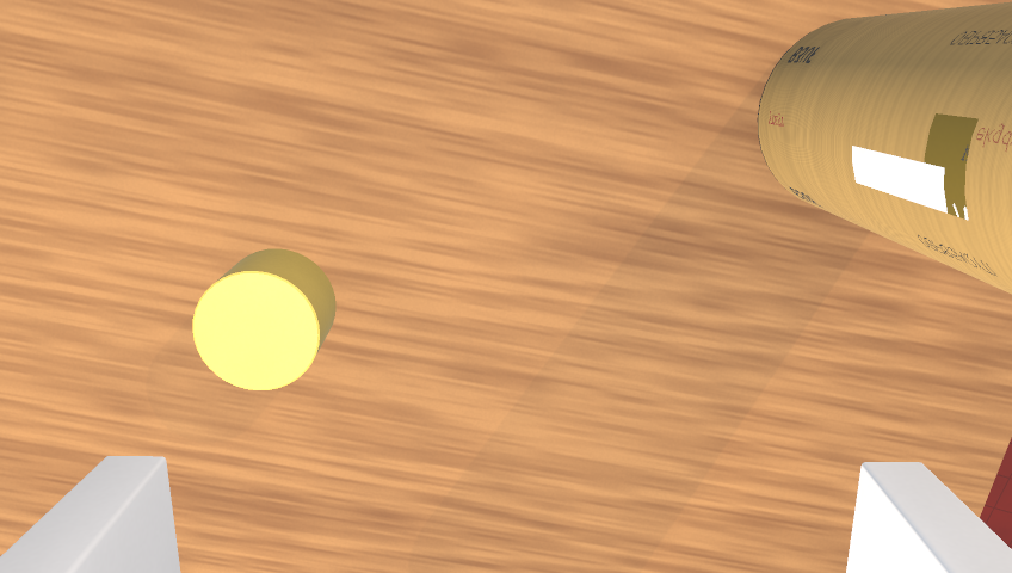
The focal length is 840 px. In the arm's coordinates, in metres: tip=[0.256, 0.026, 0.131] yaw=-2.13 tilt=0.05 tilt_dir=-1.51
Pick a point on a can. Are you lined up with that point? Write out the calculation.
Can: pixel (903, 130)
Going straight down, the gripper lands at: (495, 283)
Offset right in the picture ≈ 0.073 m
Offset up in the picture ≈ 0.053 m
Picture right, in the arm's axes = (cos(yaw), sin(yaw)) = (cos(-2.13), sin(-2.13)) = (-0.531, -0.848)
Picture up, in the arm's axes = (-sin(yaw), cos(yaw)) = (0.848, -0.531)
Move = offset right * picture right + offset up * picture up = 0.073 * (-0.531, -0.848) + 0.053 * (0.848, -0.531) = (0.006, -0.090) m
Target = tip + move = (0.256, 0.026) + (0.006, -0.090) = (0.262, -0.064) m
Distance to move = sqrt(0.006^2 + (-0.090)^2) = 0.090 m
Lined up (within 0.02 m)? 0.090 >= 0.02, so no
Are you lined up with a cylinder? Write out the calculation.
Cylinder: pixel (265, 319)
Going straight down, the gripper lands at: (495, 283)
Offset right in the picture ≈ -0.062 m
Offset up in the picture ≈ -0.002 m
Picture right, in the arm's axes = (cos(yaw), sin(yaw)) = (cos(-2.13), sin(-2.13)) = (-0.531, -0.848)
Picture up, in the arm's axes = (-sin(yaw), cos(yaw)) = (0.848, -0.531)
Move = offset right * picture right + offset up * picture up = -0.062 * (-0.531, -0.848) + (-0.002) * (0.848, -0.531) = (0.031, 0.054) m
Target = tip + move = (0.256, 0.026) + (0.031, 0.054) = (0.287, 0.080) m
Distance to move = sqrt(0.031^2 + 0.054^2) = 0.062 m
Lined up (within 0.02 m)? 0.062 >= 0.02, so no
